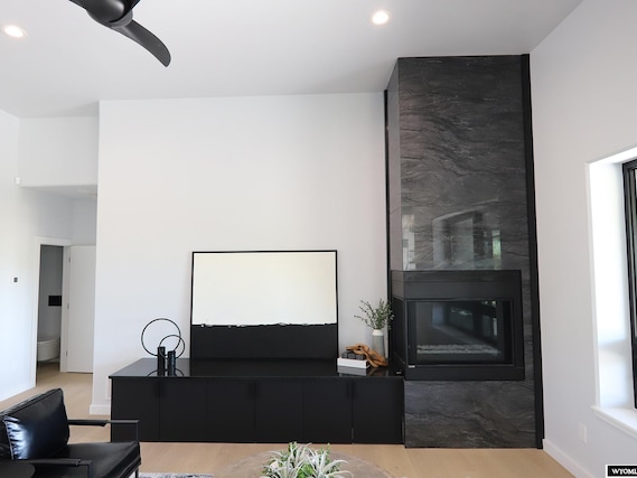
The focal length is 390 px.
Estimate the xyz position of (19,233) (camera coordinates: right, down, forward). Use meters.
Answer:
(-3.63, -0.07, 4.60)

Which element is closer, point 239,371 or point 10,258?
point 239,371

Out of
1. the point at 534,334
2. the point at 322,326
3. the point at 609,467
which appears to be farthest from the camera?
the point at 322,326

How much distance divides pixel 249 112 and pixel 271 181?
777 millimetres

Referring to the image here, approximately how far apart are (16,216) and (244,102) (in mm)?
3109

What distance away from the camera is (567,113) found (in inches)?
114

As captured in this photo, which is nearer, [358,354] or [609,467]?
[609,467]

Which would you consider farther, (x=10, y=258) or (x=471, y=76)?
(x=10, y=258)

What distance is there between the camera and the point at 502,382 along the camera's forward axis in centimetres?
325

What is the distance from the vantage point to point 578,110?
2778 mm

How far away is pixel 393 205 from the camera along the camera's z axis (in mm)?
3682

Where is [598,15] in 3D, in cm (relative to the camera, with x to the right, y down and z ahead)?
(180, -144, 257)

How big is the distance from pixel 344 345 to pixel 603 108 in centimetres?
281

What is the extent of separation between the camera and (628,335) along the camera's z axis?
8.61 ft

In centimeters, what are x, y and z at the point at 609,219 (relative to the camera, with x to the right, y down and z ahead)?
(194, -13, 266)

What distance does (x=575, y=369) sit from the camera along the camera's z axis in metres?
2.82

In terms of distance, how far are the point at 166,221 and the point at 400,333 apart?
2591 mm

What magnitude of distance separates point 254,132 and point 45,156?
2.62 meters

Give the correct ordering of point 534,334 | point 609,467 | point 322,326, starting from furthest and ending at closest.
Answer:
1. point 322,326
2. point 534,334
3. point 609,467

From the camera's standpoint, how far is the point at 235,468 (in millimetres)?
2045

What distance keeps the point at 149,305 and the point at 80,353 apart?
2416 mm

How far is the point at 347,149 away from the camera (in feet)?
13.2

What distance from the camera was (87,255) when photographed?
18.1 feet
